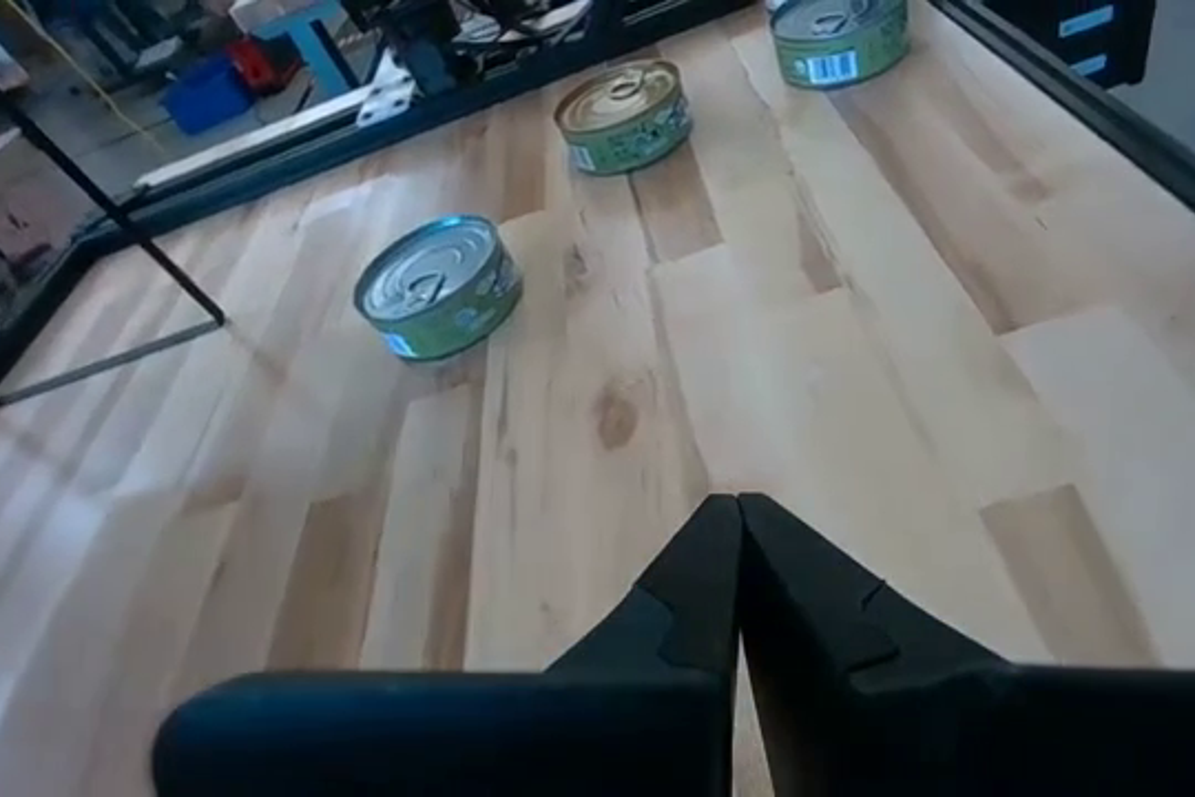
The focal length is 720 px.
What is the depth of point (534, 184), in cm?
47.8
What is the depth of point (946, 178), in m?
0.35
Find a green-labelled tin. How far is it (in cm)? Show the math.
Location: (439, 286)
Endpoints: (371, 323), (508, 254)
Size in pixels = √((508 - 371)² + (323 - 254)²) = 153 px
Real size ≈ 7.8 cm
Distance = focal length · real size / size in pixels = 720 · 7.8 / 153 = 36.7 cm
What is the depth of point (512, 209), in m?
0.47
